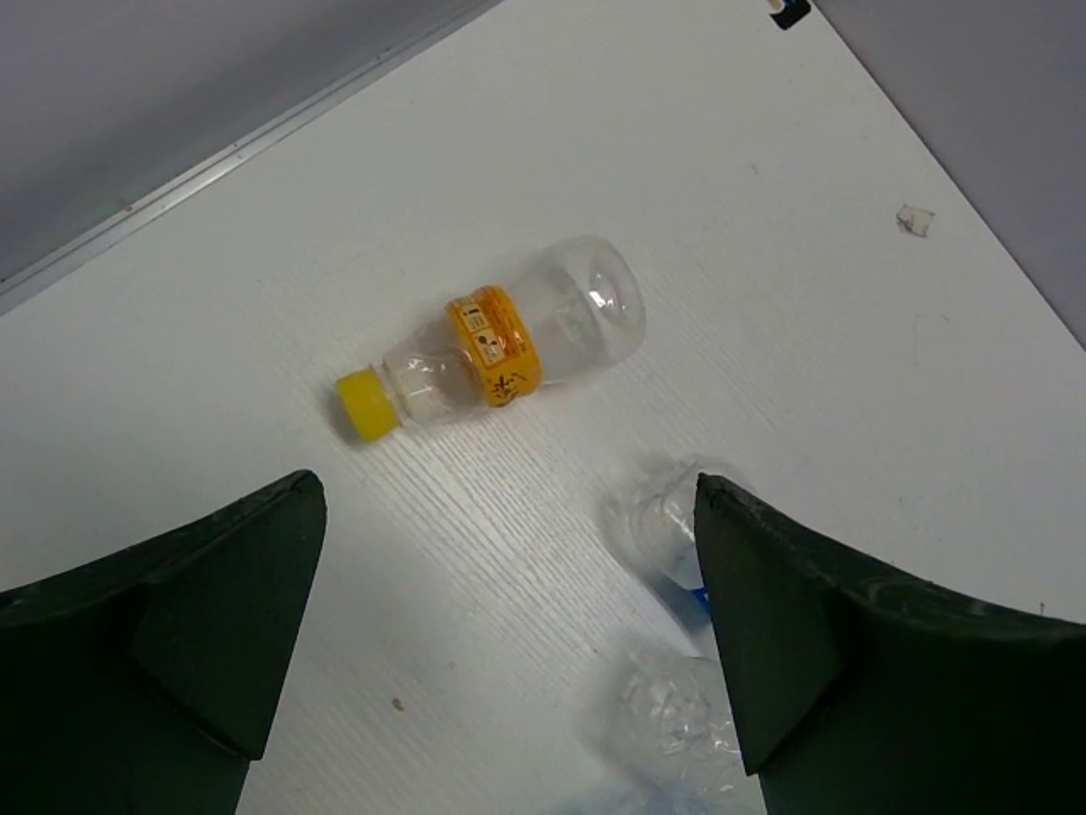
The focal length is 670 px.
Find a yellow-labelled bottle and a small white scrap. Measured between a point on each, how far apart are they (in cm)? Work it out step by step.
Yellow-labelled bottle: pixel (567, 321), depth ≈ 32.2 cm
Small white scrap: pixel (913, 221), depth ≈ 44.4 cm
Difference across the image ≈ 25.5 cm
Depth difference = 44.4 − 32.2 = 12.2 cm
Distance = √(difference across the image² + depth difference²) = √(25.5² + 12.2²) = 28.3 cm
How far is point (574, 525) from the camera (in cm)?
34.9
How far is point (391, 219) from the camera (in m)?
0.349
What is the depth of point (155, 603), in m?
0.085
